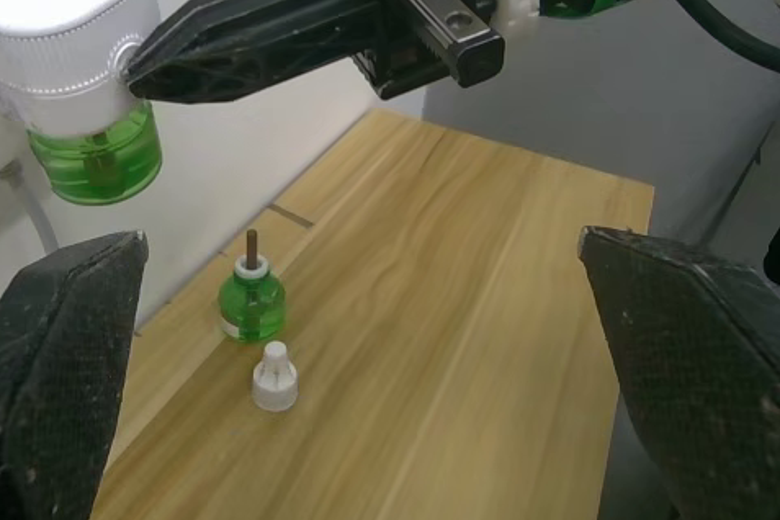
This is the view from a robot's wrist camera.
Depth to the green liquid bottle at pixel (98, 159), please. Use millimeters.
Approximately 214 mm
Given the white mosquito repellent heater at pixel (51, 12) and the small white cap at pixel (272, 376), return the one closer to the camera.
The white mosquito repellent heater
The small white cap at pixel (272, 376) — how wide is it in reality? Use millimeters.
Approximately 27 mm
